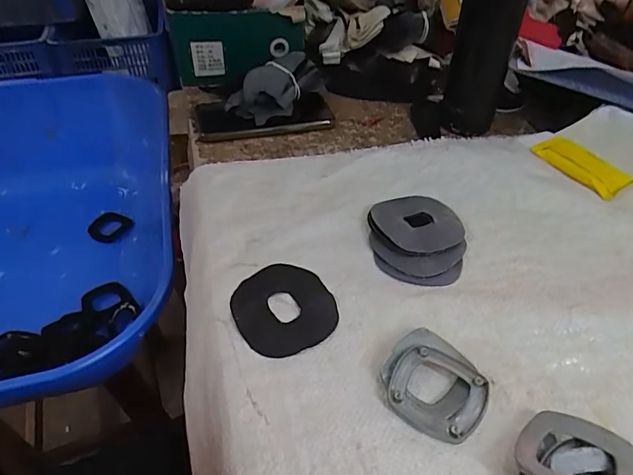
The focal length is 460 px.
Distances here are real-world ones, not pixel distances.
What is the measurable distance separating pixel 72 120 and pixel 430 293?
751 millimetres

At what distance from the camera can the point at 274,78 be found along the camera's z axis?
22.79 inches

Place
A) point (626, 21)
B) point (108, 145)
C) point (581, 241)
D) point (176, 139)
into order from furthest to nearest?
point (176, 139), point (108, 145), point (626, 21), point (581, 241)

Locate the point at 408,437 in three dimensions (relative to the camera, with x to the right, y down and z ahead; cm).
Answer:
(5.9, 12.8, 29.7)

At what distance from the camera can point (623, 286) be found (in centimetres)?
38.7

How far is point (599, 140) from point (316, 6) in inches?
18.71

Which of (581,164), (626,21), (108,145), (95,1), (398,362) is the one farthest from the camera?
(95,1)

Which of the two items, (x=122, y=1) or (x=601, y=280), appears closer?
(x=601, y=280)

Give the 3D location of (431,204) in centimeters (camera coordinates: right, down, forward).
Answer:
(11.4, -3.3, 45.6)

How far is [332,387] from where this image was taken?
31.8 cm

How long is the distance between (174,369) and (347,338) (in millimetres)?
939

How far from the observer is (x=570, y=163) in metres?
0.52

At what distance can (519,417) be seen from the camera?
0.31 m

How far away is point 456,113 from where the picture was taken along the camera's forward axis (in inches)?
23.16

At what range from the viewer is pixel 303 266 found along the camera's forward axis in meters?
0.40

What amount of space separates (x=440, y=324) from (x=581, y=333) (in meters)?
0.10

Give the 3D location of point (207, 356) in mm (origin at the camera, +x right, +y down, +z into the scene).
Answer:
(-81, 88, 342)

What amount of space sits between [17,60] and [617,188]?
1871 mm

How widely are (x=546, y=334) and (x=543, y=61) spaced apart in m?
0.39

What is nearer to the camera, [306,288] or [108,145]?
[306,288]

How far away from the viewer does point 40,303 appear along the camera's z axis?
71.0 centimetres

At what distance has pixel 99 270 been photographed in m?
0.74
